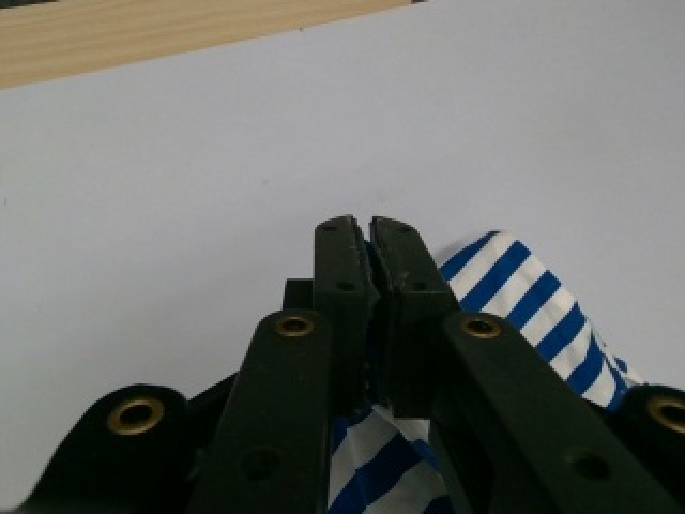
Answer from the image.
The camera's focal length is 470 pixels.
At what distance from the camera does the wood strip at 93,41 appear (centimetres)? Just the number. 30.5
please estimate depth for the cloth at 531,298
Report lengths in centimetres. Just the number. 20.9
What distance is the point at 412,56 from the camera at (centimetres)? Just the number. 32.4
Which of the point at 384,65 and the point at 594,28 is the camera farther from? point at 594,28
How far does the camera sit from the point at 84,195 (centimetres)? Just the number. 22.6
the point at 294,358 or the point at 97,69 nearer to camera point at 294,358
